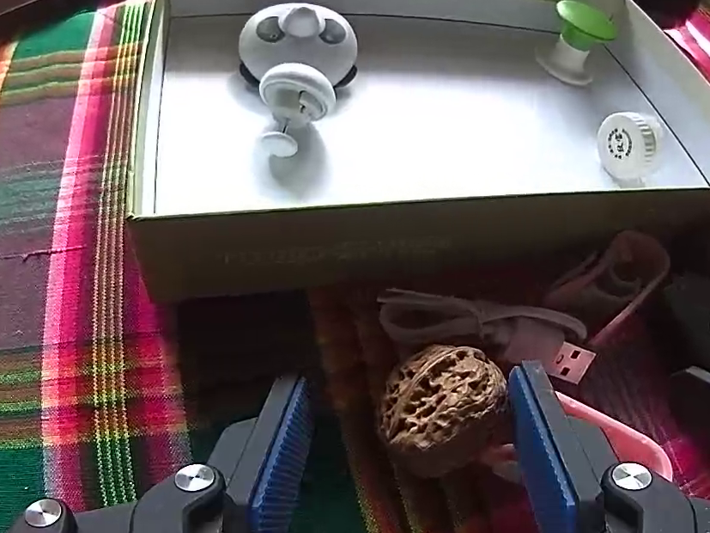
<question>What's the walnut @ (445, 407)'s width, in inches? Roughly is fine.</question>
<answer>around 1 inch</answer>
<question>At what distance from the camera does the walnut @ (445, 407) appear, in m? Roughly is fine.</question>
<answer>around 0.11 metres</answer>
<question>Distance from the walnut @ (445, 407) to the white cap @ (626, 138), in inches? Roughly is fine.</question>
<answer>around 5 inches</answer>
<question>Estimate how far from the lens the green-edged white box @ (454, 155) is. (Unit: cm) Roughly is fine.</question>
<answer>around 19 centimetres</answer>
